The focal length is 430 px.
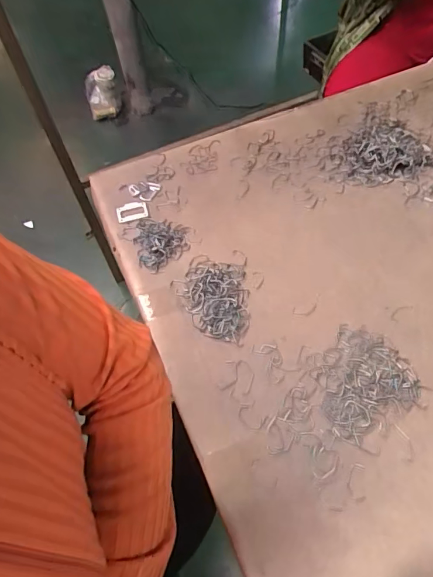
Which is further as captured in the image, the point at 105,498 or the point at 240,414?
the point at 240,414

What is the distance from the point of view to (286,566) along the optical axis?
441mm

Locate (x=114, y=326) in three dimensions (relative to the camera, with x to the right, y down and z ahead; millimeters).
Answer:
(-75, 28, 321)

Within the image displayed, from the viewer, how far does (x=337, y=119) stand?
32.19 inches

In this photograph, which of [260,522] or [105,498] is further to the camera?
[260,522]

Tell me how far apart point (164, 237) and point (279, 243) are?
179 millimetres

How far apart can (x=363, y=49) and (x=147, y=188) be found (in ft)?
2.347

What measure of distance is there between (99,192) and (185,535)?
0.704 meters

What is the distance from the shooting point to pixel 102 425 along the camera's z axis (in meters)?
0.316

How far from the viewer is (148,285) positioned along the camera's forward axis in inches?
25.23

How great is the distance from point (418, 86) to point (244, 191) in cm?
44.2

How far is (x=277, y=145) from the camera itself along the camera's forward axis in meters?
0.784

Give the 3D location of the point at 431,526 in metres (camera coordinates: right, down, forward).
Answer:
(0.225, 0.249, 0.453)

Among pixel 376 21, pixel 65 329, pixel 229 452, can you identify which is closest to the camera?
pixel 65 329

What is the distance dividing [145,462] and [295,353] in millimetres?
299

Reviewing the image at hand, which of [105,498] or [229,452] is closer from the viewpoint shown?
[105,498]

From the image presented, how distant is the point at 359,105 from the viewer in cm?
84.9

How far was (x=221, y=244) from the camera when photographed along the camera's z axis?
66.7 cm

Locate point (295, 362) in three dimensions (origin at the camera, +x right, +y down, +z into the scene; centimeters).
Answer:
(10.2, 9.5, 55.7)

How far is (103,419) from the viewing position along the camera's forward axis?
31.6cm

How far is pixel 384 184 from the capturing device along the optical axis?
71.9 centimetres

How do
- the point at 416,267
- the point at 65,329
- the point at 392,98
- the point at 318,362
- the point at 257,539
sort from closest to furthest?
the point at 65,329 < the point at 257,539 < the point at 318,362 < the point at 416,267 < the point at 392,98

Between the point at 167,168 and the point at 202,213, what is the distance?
0.413ft
